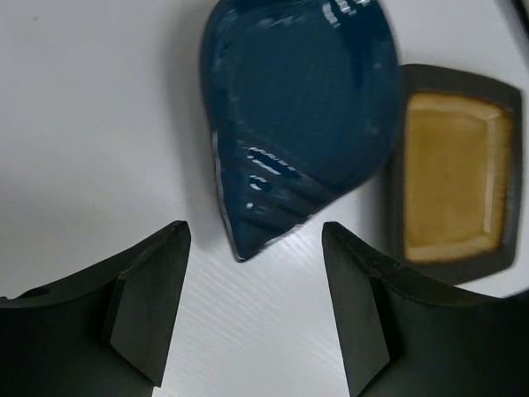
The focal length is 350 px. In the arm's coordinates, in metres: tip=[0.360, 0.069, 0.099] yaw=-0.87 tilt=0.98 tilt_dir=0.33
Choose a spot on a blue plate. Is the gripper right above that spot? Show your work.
Blue plate: pixel (302, 73)
Going straight down, the gripper lands at: (195, 214)
Gap right in the image ≈ 0.062 m
Gap up in the image ≈ 0.093 m
Image right, in the arm's axes = (cos(yaw), sin(yaw)) = (cos(-0.87), sin(-0.87)) = (0.645, -0.764)
Image up, in the arm's axes = (-sin(yaw), cos(yaw)) = (0.764, 0.645)
Move = gap right × image right + gap up × image up = 0.062 × (0.645, -0.764) + 0.093 × (0.764, 0.645) = (0.111, 0.013) m
Goal = tip + move = (0.360, 0.069) + (0.111, 0.013) = (0.471, 0.082) m
Distance to move = √(0.111² + 0.013²) = 0.112 m
Lined up (within 0.02 m)? 0.112 ≥ 0.02, so no
